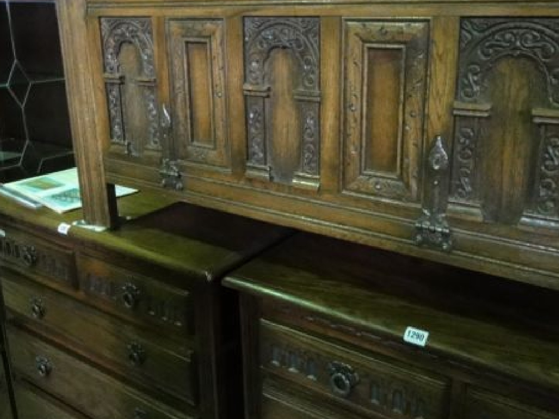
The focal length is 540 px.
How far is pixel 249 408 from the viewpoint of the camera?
116cm

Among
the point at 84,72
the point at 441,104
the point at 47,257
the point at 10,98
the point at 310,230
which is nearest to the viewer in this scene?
the point at 441,104

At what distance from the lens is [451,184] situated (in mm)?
807

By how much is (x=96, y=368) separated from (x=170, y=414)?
0.27 meters

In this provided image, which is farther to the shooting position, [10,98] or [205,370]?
[10,98]

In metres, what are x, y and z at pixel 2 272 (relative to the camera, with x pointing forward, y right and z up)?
(1.60, -0.78, -0.18)

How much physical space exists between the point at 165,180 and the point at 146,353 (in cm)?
42

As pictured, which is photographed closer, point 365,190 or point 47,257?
point 365,190

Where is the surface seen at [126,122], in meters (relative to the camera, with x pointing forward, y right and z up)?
(1.17, -0.33, 0.19)

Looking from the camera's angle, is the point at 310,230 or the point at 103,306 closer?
the point at 310,230

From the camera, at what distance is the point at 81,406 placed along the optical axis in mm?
1535

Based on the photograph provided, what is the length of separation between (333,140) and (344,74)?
0.11 metres

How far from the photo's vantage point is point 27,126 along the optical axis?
177 cm

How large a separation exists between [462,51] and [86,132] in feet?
2.80

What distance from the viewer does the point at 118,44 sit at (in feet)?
3.68

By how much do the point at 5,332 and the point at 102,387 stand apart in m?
0.47

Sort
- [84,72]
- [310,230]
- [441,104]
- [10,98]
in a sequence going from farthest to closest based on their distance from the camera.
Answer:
[10,98], [84,72], [310,230], [441,104]

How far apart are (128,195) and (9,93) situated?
0.53 meters

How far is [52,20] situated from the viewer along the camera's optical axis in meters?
1.74

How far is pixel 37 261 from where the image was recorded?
57.3 inches

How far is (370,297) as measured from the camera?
998mm

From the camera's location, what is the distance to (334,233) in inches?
37.2

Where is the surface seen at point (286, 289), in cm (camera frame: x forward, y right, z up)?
(104, 1, -15)
